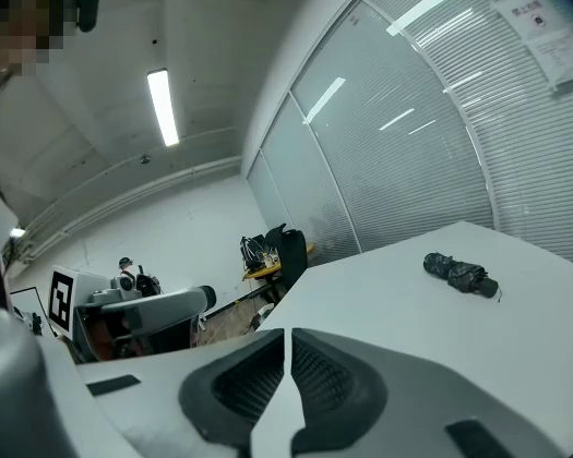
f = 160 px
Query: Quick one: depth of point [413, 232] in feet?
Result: About 3 ft from the camera.
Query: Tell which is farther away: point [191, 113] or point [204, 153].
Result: I'd go with point [204, 153].
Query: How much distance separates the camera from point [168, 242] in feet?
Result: It's roughly 8 ft from the lens.
